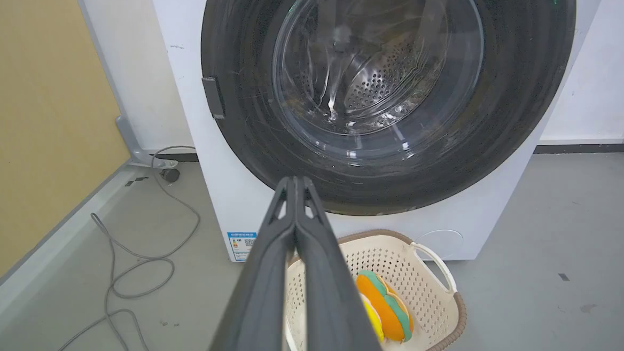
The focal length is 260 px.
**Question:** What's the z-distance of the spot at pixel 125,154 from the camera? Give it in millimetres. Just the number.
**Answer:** 981

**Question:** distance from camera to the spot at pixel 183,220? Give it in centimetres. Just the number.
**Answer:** 83.2

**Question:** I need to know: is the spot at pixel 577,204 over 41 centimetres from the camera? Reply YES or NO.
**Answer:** YES.

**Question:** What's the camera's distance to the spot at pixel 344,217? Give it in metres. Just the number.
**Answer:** 0.552

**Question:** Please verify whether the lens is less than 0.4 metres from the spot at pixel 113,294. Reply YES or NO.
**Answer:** NO.

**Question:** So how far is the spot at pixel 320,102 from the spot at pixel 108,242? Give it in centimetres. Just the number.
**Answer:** 79.2

